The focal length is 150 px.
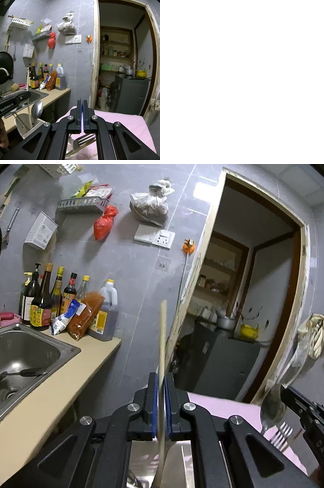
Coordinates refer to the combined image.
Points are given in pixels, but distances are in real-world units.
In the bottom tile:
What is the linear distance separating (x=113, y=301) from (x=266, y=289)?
1.48m

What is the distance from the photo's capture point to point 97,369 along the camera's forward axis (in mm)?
412

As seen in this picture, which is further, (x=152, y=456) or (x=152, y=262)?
(x=152, y=262)

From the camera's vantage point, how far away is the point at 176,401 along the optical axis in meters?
0.08

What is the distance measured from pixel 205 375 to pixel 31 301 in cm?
120.6

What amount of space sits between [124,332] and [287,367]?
883 mm

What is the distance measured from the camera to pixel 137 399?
8.5 cm

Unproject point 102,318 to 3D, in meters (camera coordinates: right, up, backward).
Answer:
(-0.238, 0.034, -0.580)

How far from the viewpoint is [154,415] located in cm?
7.3

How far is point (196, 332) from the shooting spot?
1.49 m

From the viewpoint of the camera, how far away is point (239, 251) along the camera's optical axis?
1805 mm

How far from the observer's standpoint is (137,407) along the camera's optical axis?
0.249ft

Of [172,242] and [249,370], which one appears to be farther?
[249,370]

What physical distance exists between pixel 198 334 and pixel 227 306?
79.7 cm

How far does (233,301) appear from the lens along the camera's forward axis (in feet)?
6.08

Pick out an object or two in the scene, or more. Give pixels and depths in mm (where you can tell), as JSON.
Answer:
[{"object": "pale wooden chopstick", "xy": [161, 338]}, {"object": "black ladle", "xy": [22, 373]}, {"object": "spoon", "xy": [273, 402]}, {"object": "fork", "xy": [281, 434]}, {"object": "beige counter", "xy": [46, 408], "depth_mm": 196}]

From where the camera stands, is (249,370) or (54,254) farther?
(249,370)

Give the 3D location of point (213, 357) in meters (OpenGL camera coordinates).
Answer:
(0.386, -0.236, -1.098)
